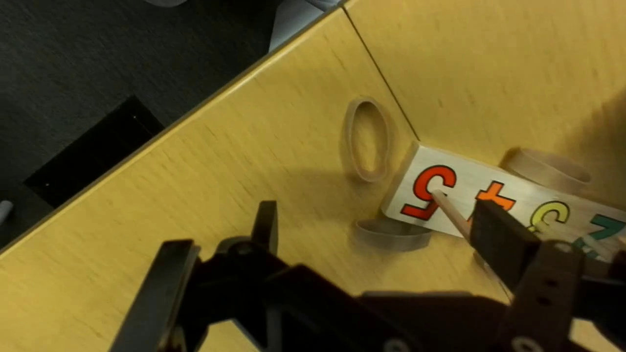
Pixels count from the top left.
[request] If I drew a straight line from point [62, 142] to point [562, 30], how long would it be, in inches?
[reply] 45.7 inches
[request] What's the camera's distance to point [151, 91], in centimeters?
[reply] 96.0 centimeters
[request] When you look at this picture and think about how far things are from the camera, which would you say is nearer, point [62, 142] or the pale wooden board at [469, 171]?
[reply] the pale wooden board at [469, 171]
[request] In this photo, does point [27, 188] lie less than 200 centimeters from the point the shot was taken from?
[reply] yes
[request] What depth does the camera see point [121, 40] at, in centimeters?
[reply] 89.9 centimeters
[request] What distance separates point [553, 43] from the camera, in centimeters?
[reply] 20.5 centimeters
